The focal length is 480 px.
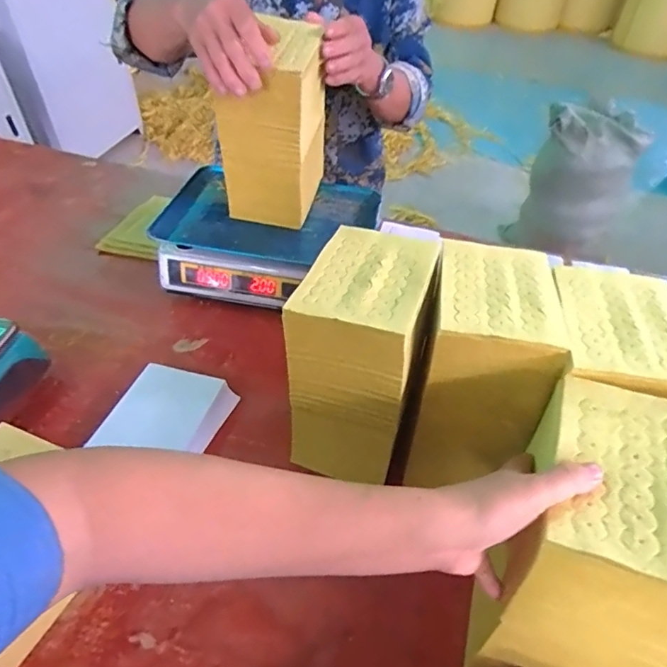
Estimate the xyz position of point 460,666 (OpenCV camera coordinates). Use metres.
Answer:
(0.118, 0.309, 0.423)

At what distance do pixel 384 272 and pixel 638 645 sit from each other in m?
0.365

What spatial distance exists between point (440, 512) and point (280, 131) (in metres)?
0.538

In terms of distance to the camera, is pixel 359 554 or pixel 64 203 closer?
pixel 359 554

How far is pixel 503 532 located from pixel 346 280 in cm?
26.9

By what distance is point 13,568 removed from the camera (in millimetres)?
226

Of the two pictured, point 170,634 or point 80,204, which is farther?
point 80,204

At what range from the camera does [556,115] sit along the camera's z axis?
196.0 cm

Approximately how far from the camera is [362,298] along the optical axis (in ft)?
1.470

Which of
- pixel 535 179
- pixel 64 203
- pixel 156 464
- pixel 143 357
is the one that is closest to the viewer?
pixel 156 464

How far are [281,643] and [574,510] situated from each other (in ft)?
1.004

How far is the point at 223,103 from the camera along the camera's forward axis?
637 mm

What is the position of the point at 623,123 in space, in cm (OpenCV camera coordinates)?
(119.3, -85.9, 192.1)

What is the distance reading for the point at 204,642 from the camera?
1.462ft

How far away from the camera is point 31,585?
233mm

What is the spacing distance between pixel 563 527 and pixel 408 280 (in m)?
0.257

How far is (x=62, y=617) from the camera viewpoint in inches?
17.95

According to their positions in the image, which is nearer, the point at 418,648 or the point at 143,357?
the point at 418,648

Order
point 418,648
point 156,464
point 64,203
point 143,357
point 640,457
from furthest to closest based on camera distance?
point 64,203, point 143,357, point 418,648, point 640,457, point 156,464

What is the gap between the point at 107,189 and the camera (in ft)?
3.419

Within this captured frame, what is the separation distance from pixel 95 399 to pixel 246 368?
0.196 metres

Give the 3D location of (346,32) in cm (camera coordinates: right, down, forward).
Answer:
(2.1, -42.1, 68.8)

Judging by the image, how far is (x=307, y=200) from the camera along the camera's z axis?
0.786 meters
